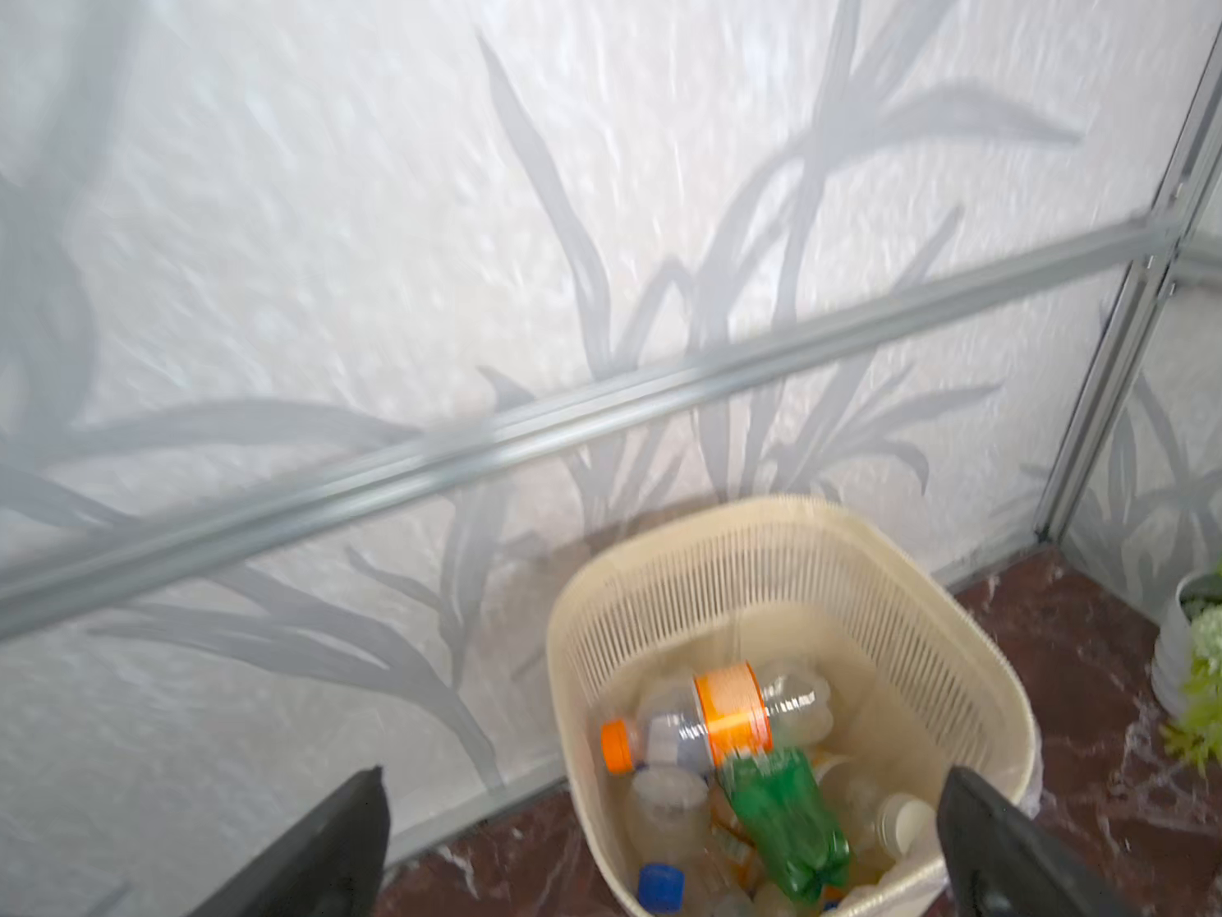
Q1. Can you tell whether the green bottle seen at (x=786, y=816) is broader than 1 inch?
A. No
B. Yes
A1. B

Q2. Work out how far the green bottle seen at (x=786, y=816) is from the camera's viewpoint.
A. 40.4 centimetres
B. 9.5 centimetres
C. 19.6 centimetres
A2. A

